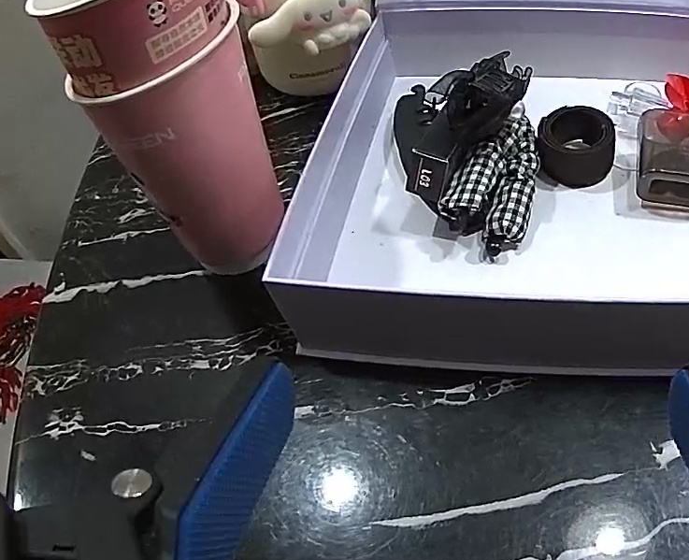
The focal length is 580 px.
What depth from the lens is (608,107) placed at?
1.070 feet

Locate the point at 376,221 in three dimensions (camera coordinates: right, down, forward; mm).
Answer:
(17, -32, 315)

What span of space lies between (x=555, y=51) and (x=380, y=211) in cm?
16.3

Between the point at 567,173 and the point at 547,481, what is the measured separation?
0.541 ft

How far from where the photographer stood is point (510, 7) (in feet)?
1.062

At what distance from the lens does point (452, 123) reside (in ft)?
0.896

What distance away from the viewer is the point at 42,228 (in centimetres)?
87.9

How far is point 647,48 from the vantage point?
1.027 feet

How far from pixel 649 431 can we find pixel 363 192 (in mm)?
202

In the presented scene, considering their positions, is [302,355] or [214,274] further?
[214,274]

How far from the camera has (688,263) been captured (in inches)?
9.85

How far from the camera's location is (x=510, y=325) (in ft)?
0.714

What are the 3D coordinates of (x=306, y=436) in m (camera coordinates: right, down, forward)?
(-0.019, 0.071, 0.255)

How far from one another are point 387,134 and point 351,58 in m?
0.060

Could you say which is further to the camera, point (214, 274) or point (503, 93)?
point (214, 274)

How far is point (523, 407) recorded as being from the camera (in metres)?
0.237

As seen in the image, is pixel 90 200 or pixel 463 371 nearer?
pixel 463 371
